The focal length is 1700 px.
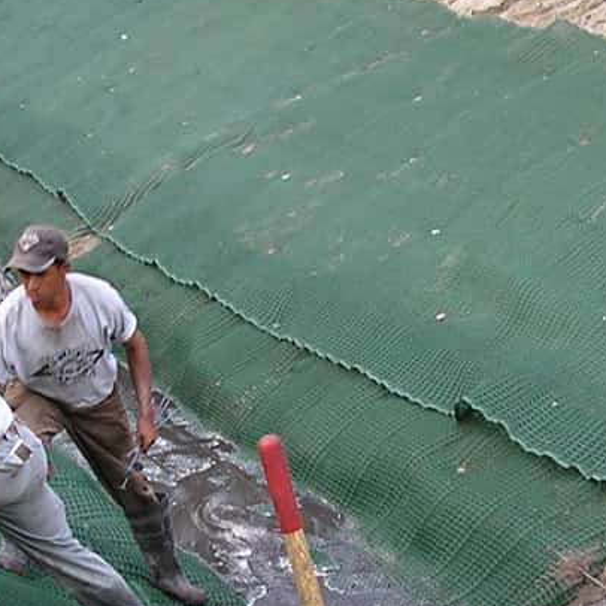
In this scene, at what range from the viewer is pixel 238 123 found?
13735 mm

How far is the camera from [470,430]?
8982 mm

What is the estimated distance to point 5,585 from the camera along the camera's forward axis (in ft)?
23.0

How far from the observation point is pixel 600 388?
28.8 feet

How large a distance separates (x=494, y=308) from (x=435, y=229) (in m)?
1.19

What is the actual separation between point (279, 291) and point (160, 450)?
56.4 inches

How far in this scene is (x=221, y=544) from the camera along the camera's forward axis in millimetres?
9200

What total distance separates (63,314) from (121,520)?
1981mm

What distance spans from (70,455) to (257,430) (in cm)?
112

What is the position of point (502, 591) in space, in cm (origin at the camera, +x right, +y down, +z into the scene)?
(95, 139, 813)

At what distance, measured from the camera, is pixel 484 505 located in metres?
8.53

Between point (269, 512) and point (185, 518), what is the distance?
47 centimetres

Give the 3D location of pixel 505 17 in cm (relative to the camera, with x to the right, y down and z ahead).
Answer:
(155, -219, 1330)

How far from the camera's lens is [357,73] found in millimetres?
13654

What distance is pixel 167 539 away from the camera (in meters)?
7.69

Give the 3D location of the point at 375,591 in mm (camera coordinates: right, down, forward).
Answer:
(365, 1455, 8511)

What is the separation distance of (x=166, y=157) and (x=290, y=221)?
2210 mm

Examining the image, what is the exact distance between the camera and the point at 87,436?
23.6ft
